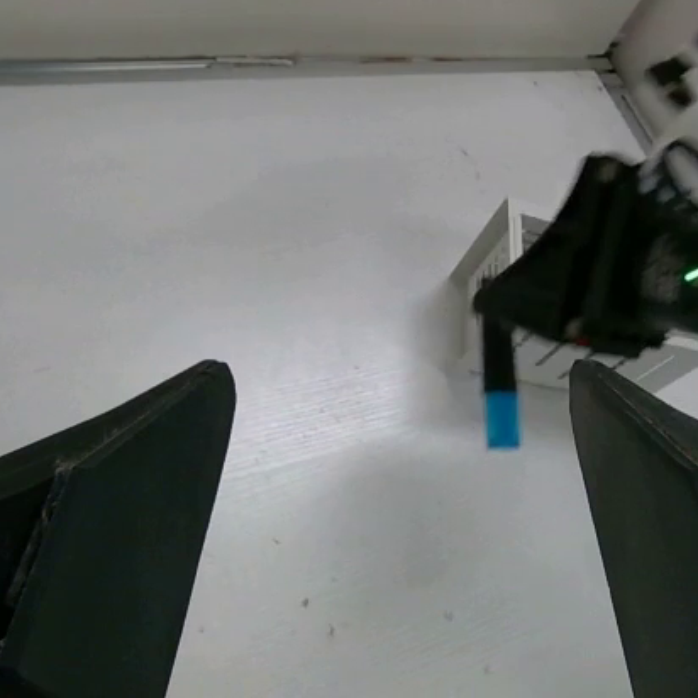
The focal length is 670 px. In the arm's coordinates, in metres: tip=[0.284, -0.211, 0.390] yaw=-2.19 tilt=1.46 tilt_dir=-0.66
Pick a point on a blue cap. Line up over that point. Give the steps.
Blue cap: pixel (504, 424)
Spot straight below the gripper: (229, 604)
Gap right in the image ≈ 0.126 m
Gap up in the image ≈ 0.079 m
Image right, in the arm's axes = (cos(yaw), sin(yaw)) = (cos(-2.19), sin(-2.19)) = (-0.580, -0.814)
Image up, in the arm's axes = (-sin(yaw), cos(yaw)) = (0.814, -0.580)
Move = gap right · image right + gap up · image up = 0.126 · (-0.580, -0.814) + 0.079 · (0.814, -0.580) = (-0.009, -0.148) m
Target = tip + move = (0.284, -0.211) + (-0.009, -0.148) = (0.275, -0.359) m
Length of the move = √((-0.009)² + (-0.148)²) = 0.148 m
Lined up before moving (within 0.02 m)? 0.148 ≥ 0.02, so no
